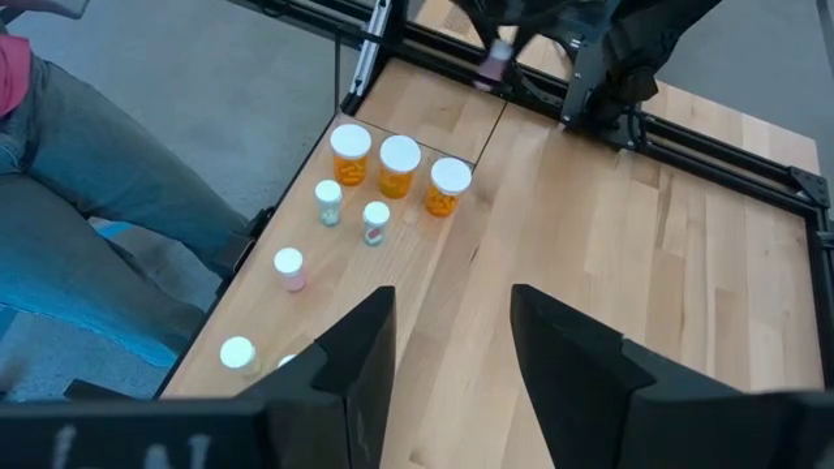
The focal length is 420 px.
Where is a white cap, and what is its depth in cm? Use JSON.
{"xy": [450, 170], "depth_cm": 47.5}
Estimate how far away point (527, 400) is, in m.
0.481
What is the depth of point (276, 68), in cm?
175.2
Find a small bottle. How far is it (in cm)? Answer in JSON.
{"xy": [288, 258], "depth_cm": 40.5}
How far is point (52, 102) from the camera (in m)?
0.632
